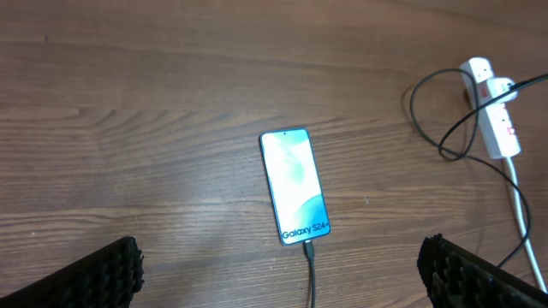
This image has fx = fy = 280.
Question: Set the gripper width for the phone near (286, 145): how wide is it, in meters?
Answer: 0.074 meters

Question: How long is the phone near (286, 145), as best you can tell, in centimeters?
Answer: 15.6 centimeters

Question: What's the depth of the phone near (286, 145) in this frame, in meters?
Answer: 0.398 meters

